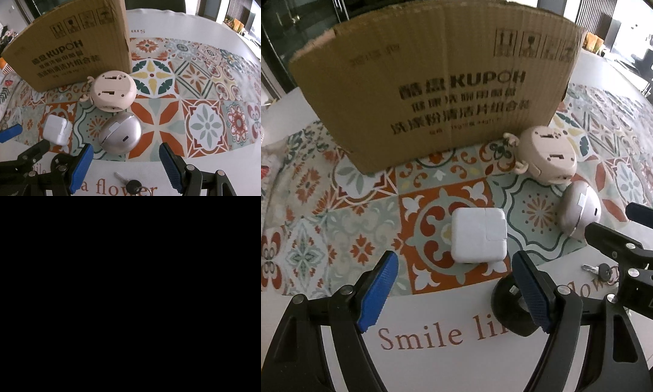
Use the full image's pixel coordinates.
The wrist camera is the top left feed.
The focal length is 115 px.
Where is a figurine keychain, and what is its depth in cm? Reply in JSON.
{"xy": [135, 188], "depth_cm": 13.4}
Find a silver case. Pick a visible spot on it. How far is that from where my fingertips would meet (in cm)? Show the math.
Where the fingertips would meet: pixel (126, 146), depth ≈ 12.9 cm
Silver case: pixel (120, 133), depth ≈ 14.1 cm
Forward = object depth - fingertip depth = 14.1 - 12.9 = 1.2 cm
Right of the fingertips ≈ -0.7 cm
Down from the fingertips ≈ -1.3 cm
Straight-line distance = sqrt(forward^2 + right^2 + down^2) = sqrt(1.2^2 + (-0.7)^2 + (-1.3)^2) = 1.9 cm
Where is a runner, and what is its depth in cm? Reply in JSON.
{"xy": [207, 90], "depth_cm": 17.7}
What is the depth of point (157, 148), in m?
0.156
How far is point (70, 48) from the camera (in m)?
0.131
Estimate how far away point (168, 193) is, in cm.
12.9
